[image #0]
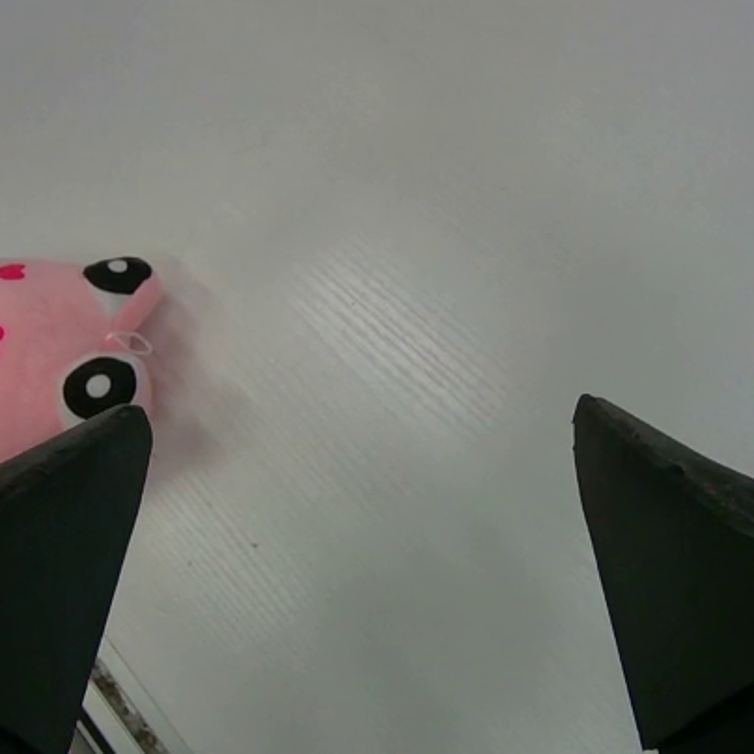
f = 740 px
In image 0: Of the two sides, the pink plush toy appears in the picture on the left.
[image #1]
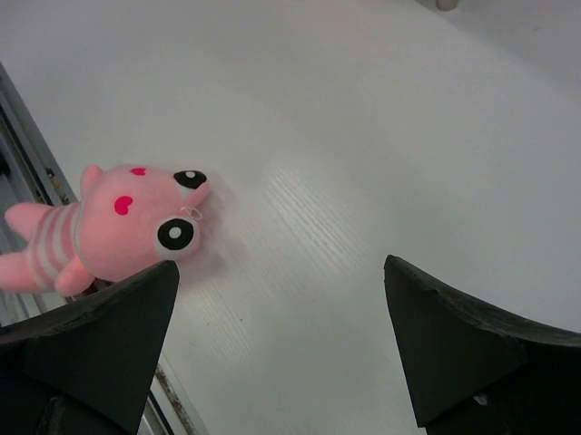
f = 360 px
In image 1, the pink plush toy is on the left.
